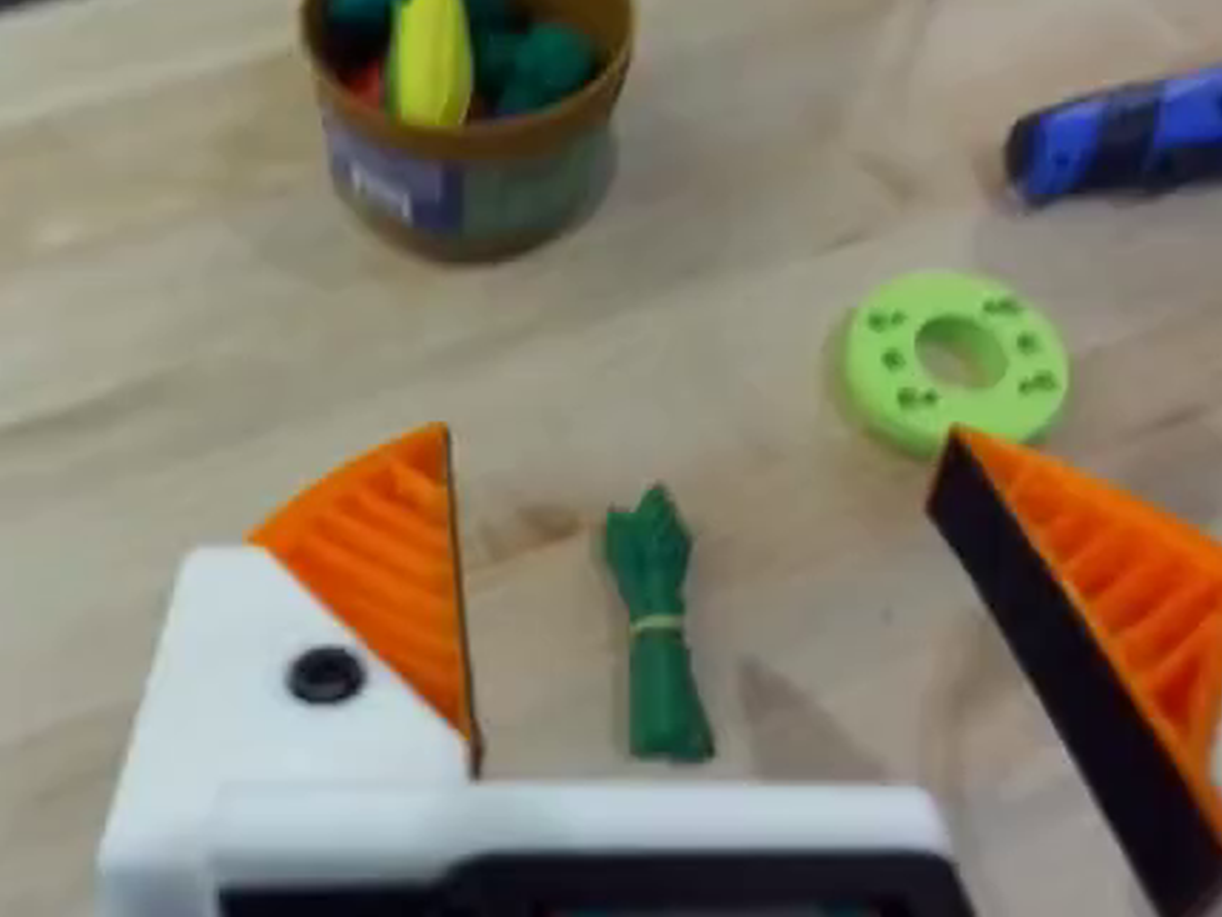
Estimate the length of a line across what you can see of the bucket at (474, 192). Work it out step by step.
True span ≈ 12.2 cm
Edge pixels: (317, 88), (619, 88)
Span in pixels = 619 - 317 = 302 px
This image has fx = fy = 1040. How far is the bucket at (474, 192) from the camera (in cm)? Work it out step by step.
Depth = focal length × true span / span in pixels = 1040 × 12.2 / 302 = 42.0 cm
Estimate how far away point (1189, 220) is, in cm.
48.8
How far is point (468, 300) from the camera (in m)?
0.480
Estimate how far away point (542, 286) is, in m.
0.483
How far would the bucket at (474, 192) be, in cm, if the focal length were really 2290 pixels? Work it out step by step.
Depth = focal length × true span / span in pixels = 2290 × 12.2 / 302 = 92.5 cm
